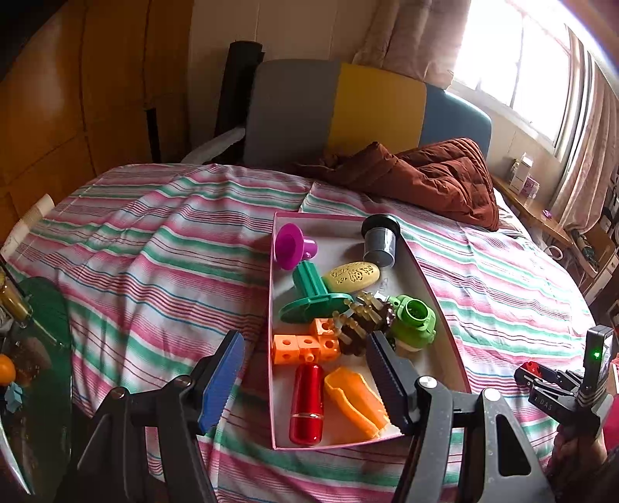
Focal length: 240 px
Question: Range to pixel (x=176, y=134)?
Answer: 1038 mm.

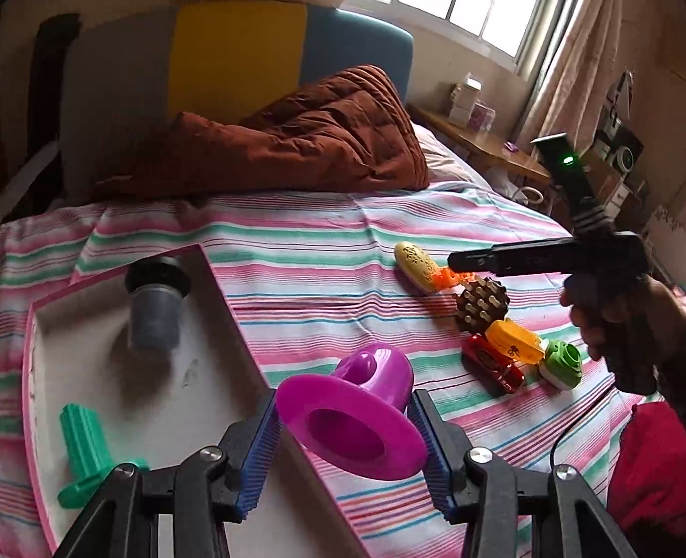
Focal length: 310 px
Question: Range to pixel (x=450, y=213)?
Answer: 485 mm.

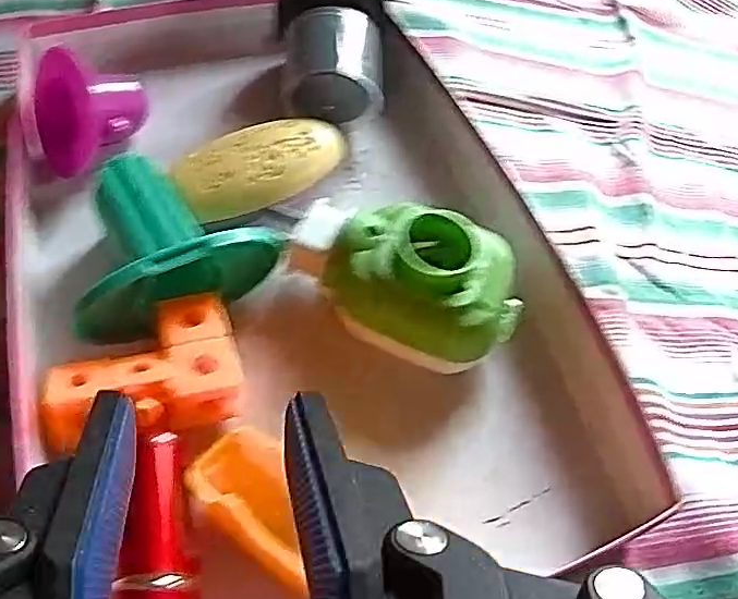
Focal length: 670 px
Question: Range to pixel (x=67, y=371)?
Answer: 191 mm.

